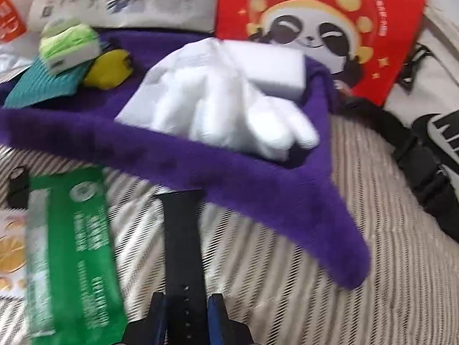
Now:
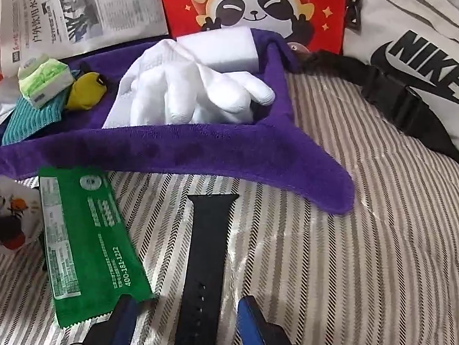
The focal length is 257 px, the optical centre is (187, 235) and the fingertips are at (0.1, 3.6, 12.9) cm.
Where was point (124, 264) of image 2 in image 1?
[104, 299]
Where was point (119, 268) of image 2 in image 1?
[97, 305]
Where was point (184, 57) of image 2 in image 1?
[225, 64]
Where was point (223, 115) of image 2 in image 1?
[256, 146]
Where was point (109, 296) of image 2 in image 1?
[82, 338]
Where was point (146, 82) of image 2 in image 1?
[182, 81]
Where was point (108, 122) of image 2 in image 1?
[125, 113]
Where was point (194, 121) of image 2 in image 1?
[225, 145]
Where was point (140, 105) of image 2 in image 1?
[168, 107]
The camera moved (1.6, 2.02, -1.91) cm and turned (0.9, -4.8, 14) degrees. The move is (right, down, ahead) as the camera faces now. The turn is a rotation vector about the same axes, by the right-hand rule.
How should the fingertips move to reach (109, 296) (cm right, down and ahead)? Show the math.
In image 1: (82, 338)
Lens distortion: too large to triangulate
Depth: about 12.8 cm
Right of the camera: about -4.1 cm
Down from the camera: about 3.2 cm
Offset = (right, down, depth) - fingertips = (-4.1, 3.2, 12.8) - (0.1, 3.6, 12.9) = (-4.2, -0.4, -0.1) cm
Between the fingers? maybe
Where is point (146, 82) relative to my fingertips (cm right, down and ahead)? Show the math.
In image 1: (182, 81)
Lens distortion: noticeable, but triangulation still works here
Corrected for the turn = (182, 81) rotated by (-0.9, 4.8, -14) degrees = (167, 90)
Shift in x = 167 - 146 = 21 px
Pixels from centre = 167 - 187 = -20 px
Depth = (focal length * move right - pixels from centre * move ahead) / shift = (257 * 1.6 - (-20) * (-1.91)) / 21 = (411.2 - 38.2) / 21 = 373 / 21 = 17.8 cm
Right of the camera: about -3.3 cm
Down from the camera: about -12.3 cm
Offset = (right, down, depth) - fingertips = (-3.3, -12.3, 17.8) - (0.1, 3.6, 12.9) = (-3.4, -15.9, 4.9) cm
Between the fingers? no
